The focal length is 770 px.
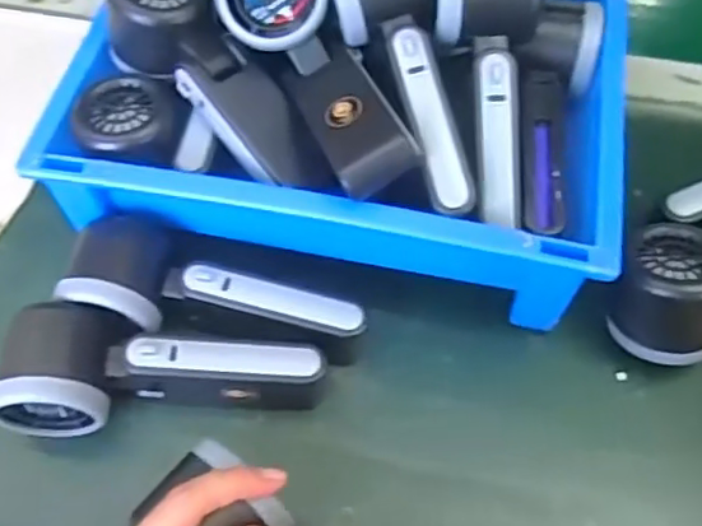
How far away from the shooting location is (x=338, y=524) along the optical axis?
0.398 metres

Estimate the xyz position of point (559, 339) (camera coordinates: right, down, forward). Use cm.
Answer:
(11.6, 4.2, 43.7)

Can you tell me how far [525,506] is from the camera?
395mm

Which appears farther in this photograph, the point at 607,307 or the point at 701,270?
the point at 607,307

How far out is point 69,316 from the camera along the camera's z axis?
39.4 cm

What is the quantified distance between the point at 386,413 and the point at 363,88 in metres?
0.175

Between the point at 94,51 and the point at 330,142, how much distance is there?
163 millimetres

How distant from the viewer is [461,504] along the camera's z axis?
1.312 ft

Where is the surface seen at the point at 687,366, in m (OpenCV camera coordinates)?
(0.180, 0.055, 0.423)

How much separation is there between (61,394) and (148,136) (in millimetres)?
142

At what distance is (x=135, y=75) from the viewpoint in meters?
0.421

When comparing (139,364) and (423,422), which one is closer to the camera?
(139,364)

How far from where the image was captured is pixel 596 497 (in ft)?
1.289

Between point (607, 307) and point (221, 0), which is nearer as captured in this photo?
point (221, 0)

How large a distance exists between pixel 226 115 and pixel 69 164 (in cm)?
8.6

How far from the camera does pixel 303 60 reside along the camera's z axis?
41.5cm

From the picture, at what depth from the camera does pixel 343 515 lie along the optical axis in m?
0.400

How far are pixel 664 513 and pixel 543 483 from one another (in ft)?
0.189

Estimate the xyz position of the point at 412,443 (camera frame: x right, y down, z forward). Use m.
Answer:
(0.032, 0.095, 0.416)

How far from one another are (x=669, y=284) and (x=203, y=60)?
269 mm

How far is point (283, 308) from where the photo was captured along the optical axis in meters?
0.406
